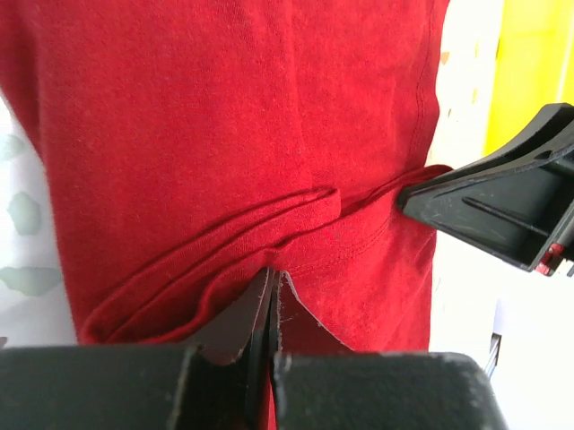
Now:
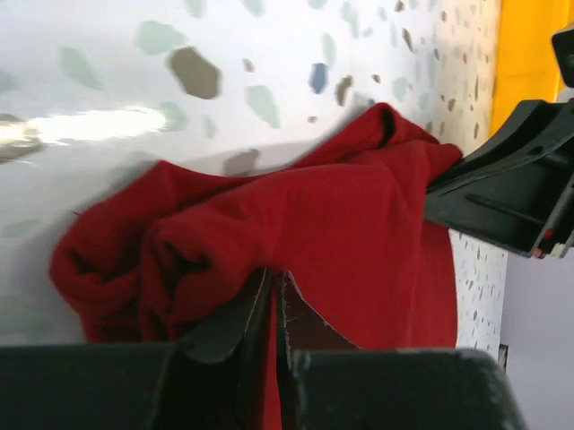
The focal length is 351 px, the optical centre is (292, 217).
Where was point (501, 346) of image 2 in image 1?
[494, 335]
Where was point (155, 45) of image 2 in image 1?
out of view
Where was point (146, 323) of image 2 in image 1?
moved
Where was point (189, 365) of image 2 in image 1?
on the gripper
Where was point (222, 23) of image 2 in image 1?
out of view
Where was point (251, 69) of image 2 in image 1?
out of view
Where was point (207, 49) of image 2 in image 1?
out of view
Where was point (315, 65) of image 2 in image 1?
out of view
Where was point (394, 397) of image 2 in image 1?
on the gripper
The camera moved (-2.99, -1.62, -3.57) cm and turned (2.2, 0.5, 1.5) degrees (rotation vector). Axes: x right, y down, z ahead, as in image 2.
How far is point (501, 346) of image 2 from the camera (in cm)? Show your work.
In image 1: (494, 335)
Lens distortion: small
Without the rotation = (494, 335) rotated by (-2.2, -0.5, -1.5) degrees = (496, 344)
Parallax in x = 496 - 501 = -5 px, too small to triangulate
Depth by eye ≈ 75.3 cm
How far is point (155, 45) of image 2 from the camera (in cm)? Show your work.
In image 1: out of view, so can't triangulate
Depth by eye ≈ 10.9 cm
